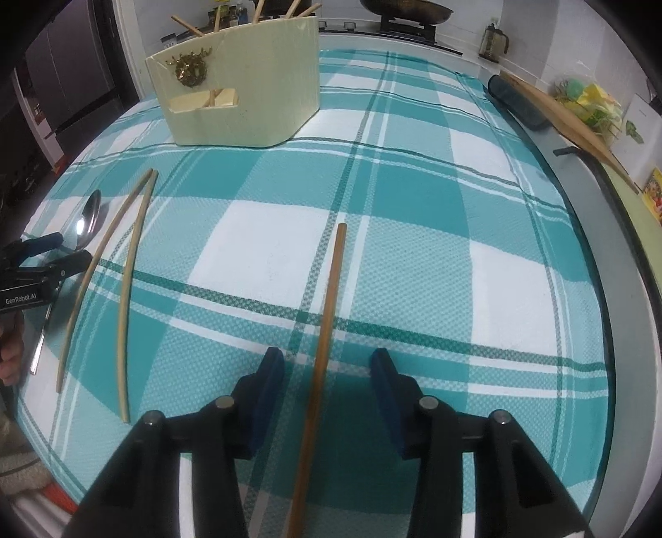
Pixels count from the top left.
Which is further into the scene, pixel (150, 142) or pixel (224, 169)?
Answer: pixel (150, 142)
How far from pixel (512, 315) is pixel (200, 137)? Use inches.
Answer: 12.5 in
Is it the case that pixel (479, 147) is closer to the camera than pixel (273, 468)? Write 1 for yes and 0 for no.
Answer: 0
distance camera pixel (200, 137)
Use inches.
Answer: 8.3 in
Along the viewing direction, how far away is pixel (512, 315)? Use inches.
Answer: 5.1 in
